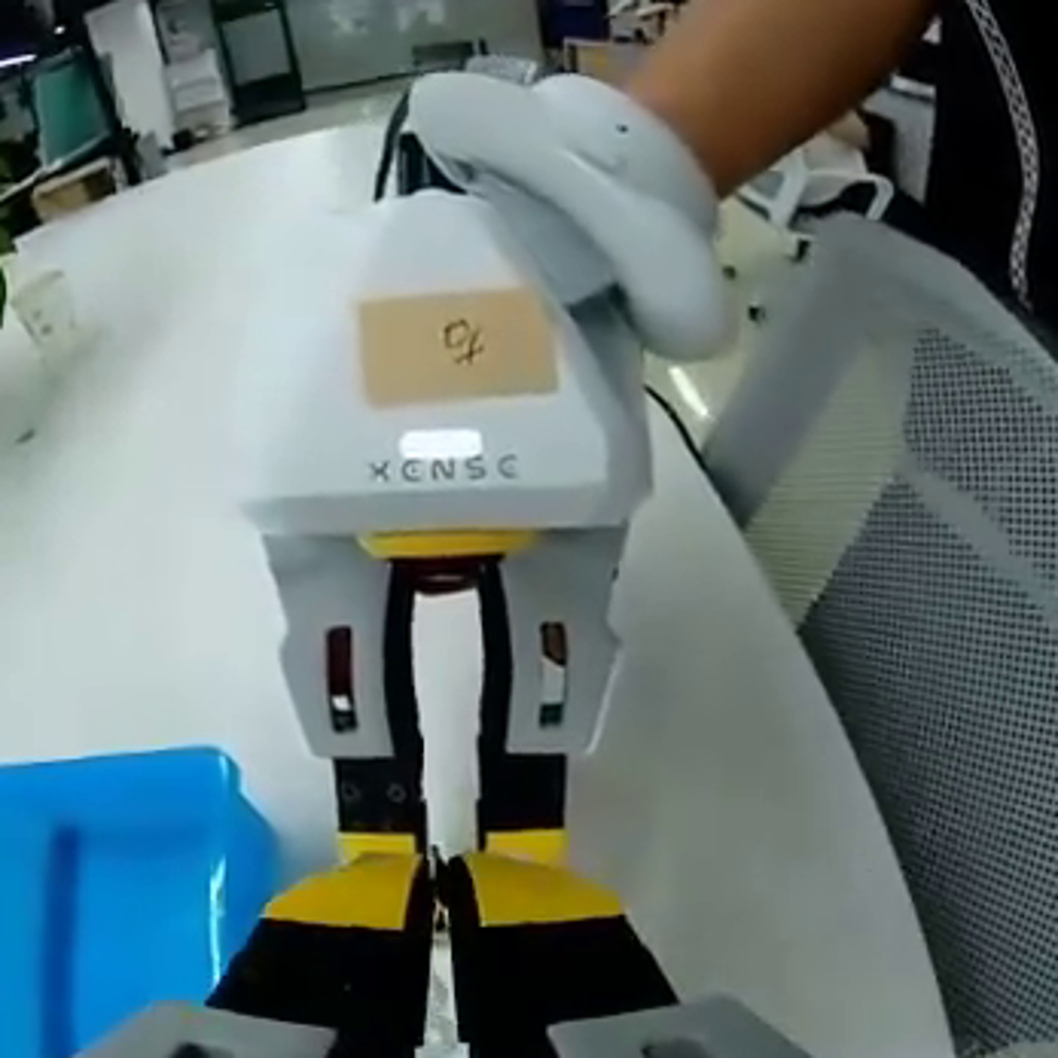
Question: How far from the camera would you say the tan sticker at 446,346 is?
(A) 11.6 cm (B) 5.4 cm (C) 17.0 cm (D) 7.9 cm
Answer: (D) 7.9 cm

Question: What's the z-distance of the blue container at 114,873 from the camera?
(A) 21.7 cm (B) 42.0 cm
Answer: (A) 21.7 cm

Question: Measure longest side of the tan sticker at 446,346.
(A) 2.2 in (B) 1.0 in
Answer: (B) 1.0 in

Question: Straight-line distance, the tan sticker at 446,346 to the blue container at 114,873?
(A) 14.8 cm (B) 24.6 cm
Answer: (B) 24.6 cm

